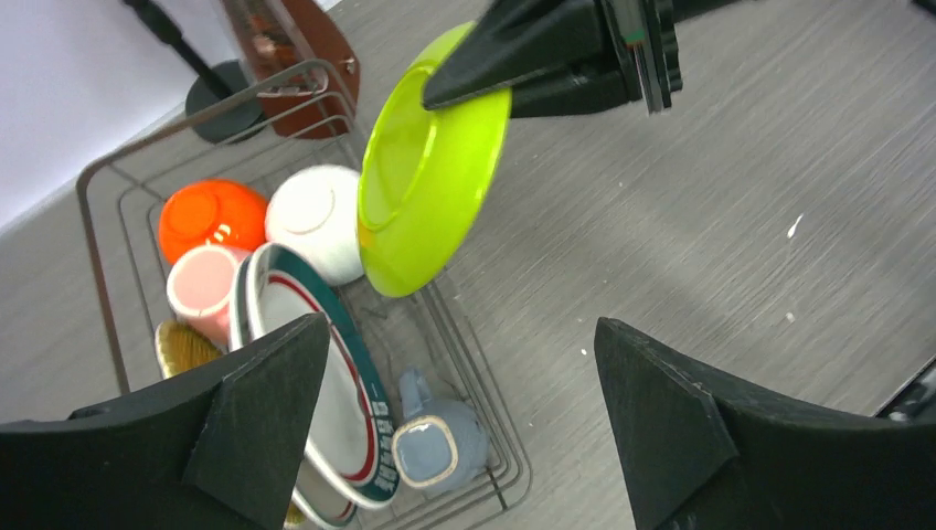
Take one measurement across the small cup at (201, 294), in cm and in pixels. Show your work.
Actual size ~ 6.2 cm
Opposite edges: (193, 326), (214, 245)
Size in pixels = sqrt((214 - 193)**2 + (326 - 245)**2) = 84 px
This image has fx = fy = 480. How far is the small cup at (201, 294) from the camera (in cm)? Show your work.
Depth = focal length * actual size / size in pixels = 480 * 6.2 / 84 = 35.4 cm
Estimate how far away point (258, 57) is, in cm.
44.7
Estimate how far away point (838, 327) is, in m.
0.418
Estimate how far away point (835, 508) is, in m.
0.057
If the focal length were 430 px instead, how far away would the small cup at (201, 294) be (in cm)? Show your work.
Depth = focal length * actual size / size in pixels = 430 * 6.2 / 84 = 31.7 cm
